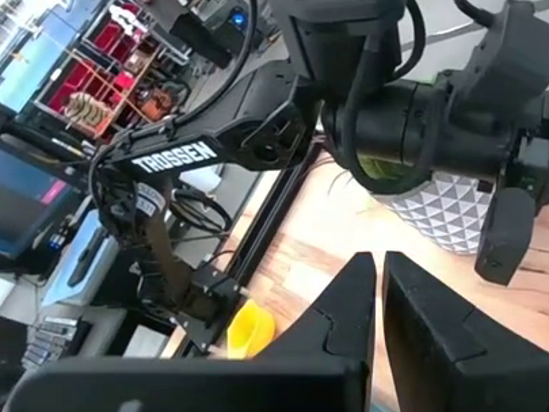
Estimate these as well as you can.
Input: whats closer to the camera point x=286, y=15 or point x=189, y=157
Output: Point x=286, y=15
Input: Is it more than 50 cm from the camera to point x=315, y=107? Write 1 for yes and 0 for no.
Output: 0
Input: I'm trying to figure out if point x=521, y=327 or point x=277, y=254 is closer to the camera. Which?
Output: Point x=521, y=327
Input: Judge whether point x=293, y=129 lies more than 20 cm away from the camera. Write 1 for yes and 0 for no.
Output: 1
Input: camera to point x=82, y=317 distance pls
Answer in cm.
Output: Roughly 121.6 cm
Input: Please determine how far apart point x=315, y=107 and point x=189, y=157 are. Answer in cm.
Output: Roughly 15.0 cm
